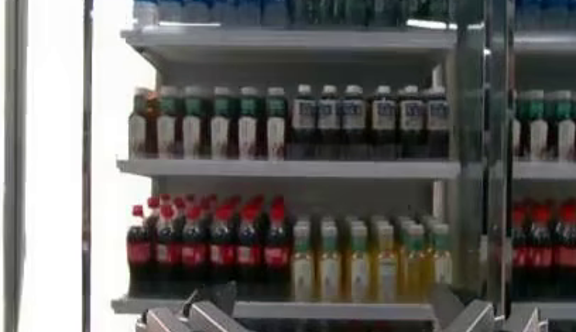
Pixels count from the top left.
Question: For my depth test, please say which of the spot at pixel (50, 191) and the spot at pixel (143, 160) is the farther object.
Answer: The spot at pixel (50, 191).

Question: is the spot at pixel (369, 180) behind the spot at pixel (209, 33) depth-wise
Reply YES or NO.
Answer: YES.

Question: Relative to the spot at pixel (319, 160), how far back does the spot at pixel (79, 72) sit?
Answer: 2 feet.

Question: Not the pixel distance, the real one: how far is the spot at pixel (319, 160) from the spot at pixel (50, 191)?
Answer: 4 feet.

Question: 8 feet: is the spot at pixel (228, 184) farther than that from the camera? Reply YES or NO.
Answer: NO.

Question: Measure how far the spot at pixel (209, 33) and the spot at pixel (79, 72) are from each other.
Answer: 3 feet.

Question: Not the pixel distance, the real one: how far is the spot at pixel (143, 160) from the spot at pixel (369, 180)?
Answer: 2 feet.

